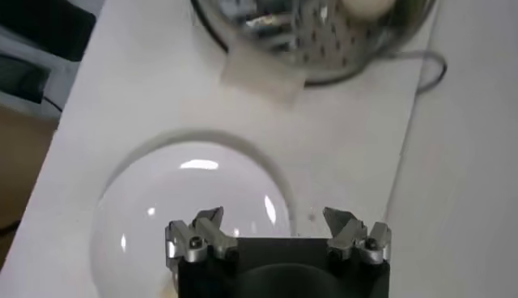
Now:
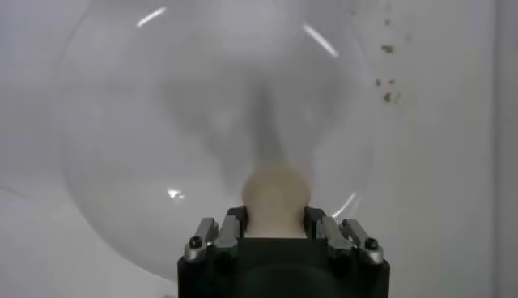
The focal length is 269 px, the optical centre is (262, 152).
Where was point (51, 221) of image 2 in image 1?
[66, 262]
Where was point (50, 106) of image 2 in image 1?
[97, 193]
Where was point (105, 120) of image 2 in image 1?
[125, 214]
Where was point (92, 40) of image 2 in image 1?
[137, 170]
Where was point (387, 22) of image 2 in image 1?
[315, 202]
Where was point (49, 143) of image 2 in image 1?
[87, 215]
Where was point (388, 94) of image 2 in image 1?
hidden
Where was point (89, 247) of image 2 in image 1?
[81, 286]
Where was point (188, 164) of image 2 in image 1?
[163, 253]
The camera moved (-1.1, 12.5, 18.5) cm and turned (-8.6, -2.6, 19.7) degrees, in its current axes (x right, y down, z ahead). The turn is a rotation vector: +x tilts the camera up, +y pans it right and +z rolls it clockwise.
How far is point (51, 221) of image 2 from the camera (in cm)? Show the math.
In image 1: (66, 262)
Lens distortion: small
Without the rotation = (66, 262) rotated by (8.6, 2.6, -19.7) degrees = (132, 267)
Parallax in x = 132 − 51 = 81 px
Pixels from centre = 132 − 262 = -130 px
Depth = (focal length × move right − pixels from centre × move ahead) ÷ parallax = (269 × (-1.1) − (-130) × 18.5) ÷ 81 = (-295.9 − (-2405)) ÷ 81 = 2109.1 ÷ 81 = 26.0 cm
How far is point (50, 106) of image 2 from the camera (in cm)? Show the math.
In image 1: (97, 193)
Lens distortion: small
Without the rotation = (97, 193) rotated by (8.6, 2.6, -19.7) degrees = (132, 201)
Parallax in y = 201 − 106 = 95 px
Pixels from centre = 201 − 152 = 49 px
Depth = (focal length × move down − pixels from centre × move ahead) ÷ parallax = (269 × 12.5 − 49 × 18.5) ÷ 95 = (3362.5 − 906.5) ÷ 95 = 2456 ÷ 95 = 25.9 cm
